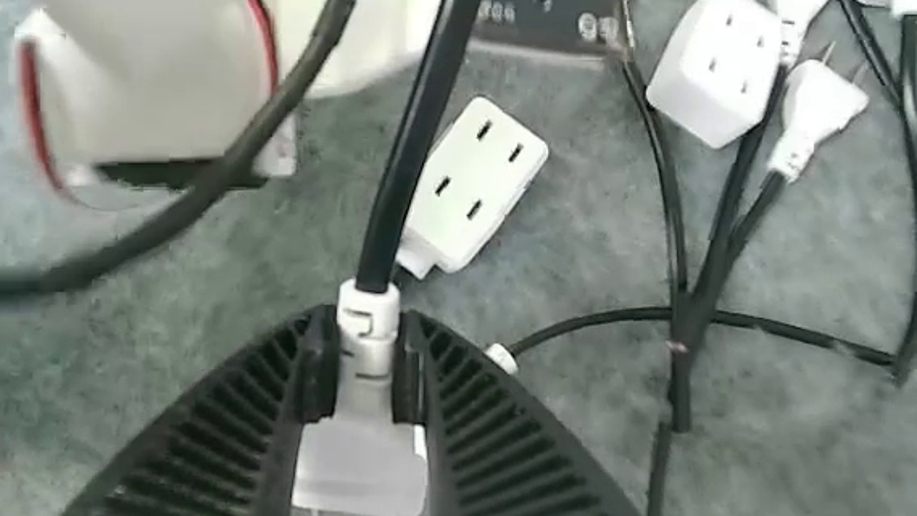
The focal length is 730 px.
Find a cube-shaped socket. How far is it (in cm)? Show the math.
Position in the image: (716, 62)
Endpoints: (682, 128), (762, 7)
Span in the image = √((762 − 682)² + (128 − 7)²) = 145 px
Physical span ≈ 4.5 cm
Distance = focal length × physical span / span in the image = 730 × 4.5 / 145 = 22.7 cm
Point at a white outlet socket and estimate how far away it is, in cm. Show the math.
Position in the image: (474, 183)
Endpoints: (404, 268), (515, 121)
Span in the image = √((515 − 404)² + (268 − 121)²) = 184 px
Physical span ≈ 5.8 cm
Distance = focal length × physical span / span in the image = 730 × 5.8 / 184 = 23.0 cm
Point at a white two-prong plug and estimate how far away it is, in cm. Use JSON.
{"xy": [356, 461], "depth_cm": 13.1}
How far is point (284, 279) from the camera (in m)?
0.243
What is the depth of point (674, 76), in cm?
22.5
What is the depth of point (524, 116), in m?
0.249
